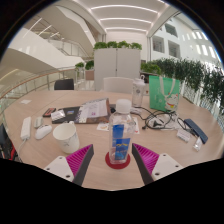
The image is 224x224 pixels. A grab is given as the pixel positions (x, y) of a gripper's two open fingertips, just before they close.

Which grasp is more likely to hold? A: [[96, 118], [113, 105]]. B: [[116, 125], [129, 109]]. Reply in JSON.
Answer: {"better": "B", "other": "misses"}

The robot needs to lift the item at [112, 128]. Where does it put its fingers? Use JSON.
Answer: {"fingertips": [[108, 117], [134, 115]]}

